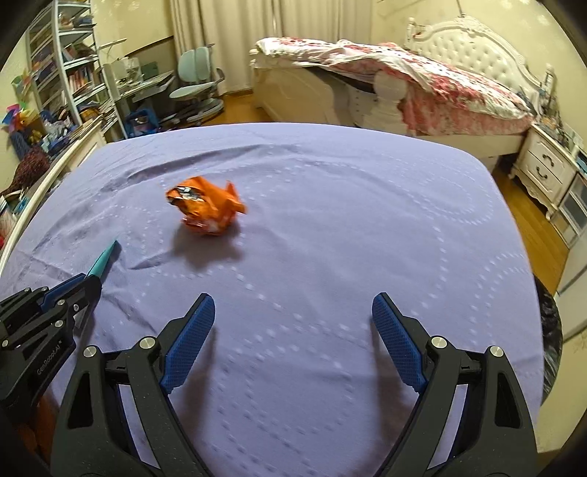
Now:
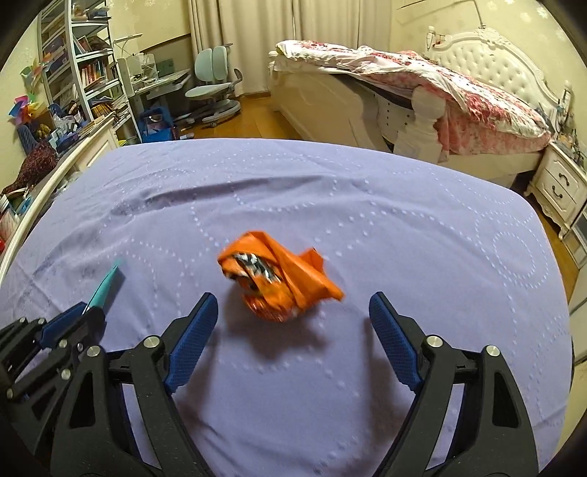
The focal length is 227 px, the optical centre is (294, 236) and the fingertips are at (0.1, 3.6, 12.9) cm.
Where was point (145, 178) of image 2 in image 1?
[128, 164]
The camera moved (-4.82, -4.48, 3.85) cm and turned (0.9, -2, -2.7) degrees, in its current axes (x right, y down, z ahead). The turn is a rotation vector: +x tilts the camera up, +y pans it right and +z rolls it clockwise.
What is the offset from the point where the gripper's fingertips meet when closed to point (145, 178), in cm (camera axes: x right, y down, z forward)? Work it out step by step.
Match in image 1: (128, 164)
Lens distortion: too large to triangulate
Depth by eye ≈ 23.4 cm
Right of the camera ≈ -18.8 cm
Down from the camera ≈ -7.3 cm
Offset = (right, down, depth) − fingertips = (-18.8, -7.3, 23.4) − (0.1, 3.6, 12.9) = (-18.9, -10.9, 10.5) cm
Between the fingers? no
